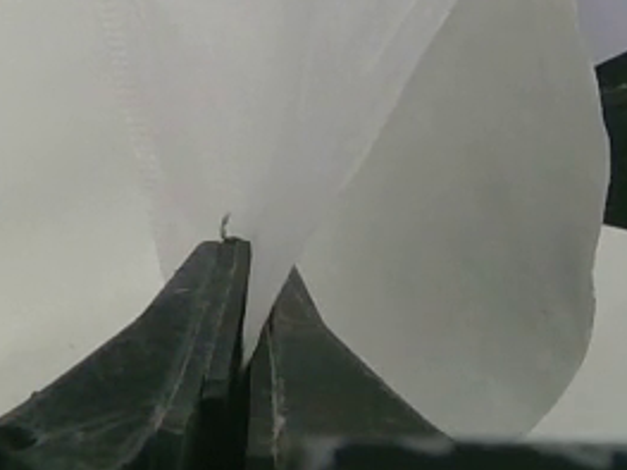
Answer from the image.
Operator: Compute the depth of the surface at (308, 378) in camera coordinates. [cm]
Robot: The surface at (308, 378) sits about 9.1cm away.
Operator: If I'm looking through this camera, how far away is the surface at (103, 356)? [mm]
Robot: 96mm from the camera.
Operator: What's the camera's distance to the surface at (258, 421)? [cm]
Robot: 8.1cm.
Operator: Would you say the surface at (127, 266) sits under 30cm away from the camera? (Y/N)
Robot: N
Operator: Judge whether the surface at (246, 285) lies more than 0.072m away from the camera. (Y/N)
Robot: Y
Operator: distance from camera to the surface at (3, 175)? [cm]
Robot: About 49.7cm.
